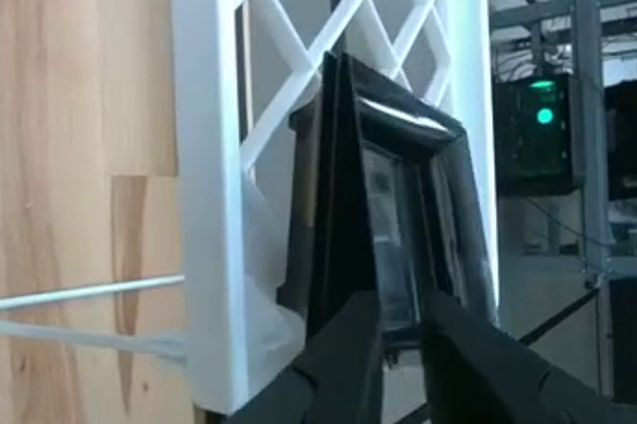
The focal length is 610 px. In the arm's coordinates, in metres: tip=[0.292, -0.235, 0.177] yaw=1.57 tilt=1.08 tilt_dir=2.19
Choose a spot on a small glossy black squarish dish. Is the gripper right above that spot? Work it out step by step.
Small glossy black squarish dish: pixel (378, 219)
Spot straight below the gripper: (281, 315)
Offset right in the image ~ 0.015 m
Offset up in the image ~ 0.021 m
Image right, in the arm's axes = (cos(yaw), sin(yaw)) = (cos(1.57), sin(1.57)) = (0.001, 1.000)
Image up, in the arm's axes = (-sin(yaw), cos(yaw)) = (-1.000, 0.001)
Move = offset right * image right + offset up * image up = 0.015 * (0.001, 1.000) + 0.021 * (-1.000, 0.001) = (-0.021, 0.015) m
New position = tip + move = (0.292, -0.235) + (-0.021, 0.015) = (0.271, -0.220) m
Length of the move = sqrt((-0.021)**2 + 0.015**2) = 0.026 m
Lined up (within 0.02 m)? 0.026 >= 0.02, so no
